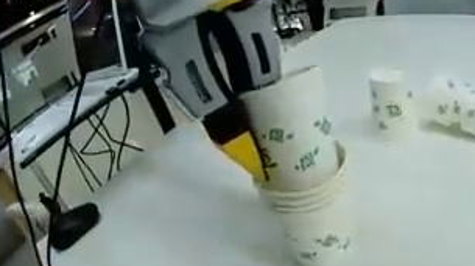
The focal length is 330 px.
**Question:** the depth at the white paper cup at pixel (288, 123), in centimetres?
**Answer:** 20.2

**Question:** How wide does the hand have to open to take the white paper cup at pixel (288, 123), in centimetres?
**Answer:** 5.0

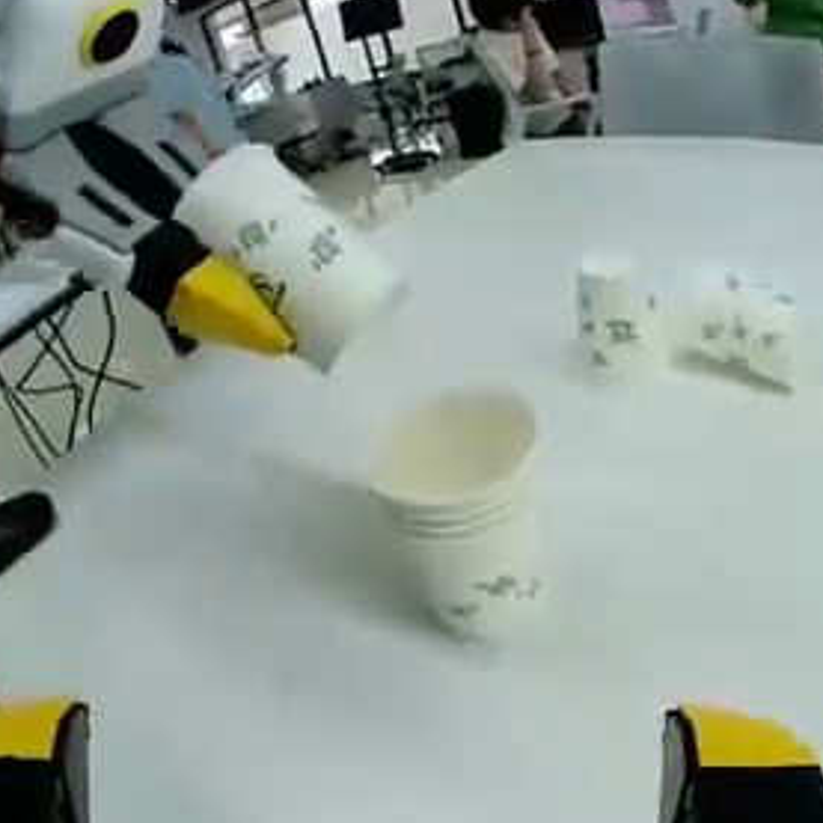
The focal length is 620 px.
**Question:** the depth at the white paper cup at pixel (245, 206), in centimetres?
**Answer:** 22.2

